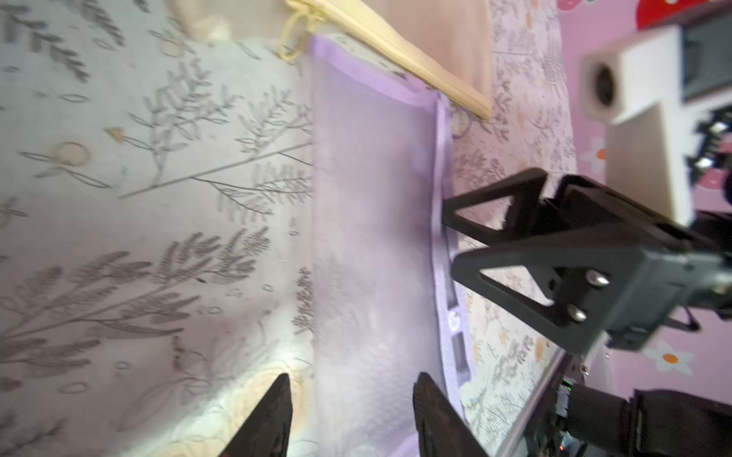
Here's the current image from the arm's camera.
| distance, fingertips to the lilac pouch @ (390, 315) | 8.4 cm. |
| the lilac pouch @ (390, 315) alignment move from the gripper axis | Right 2.2 cm / down 3.7 cm. |
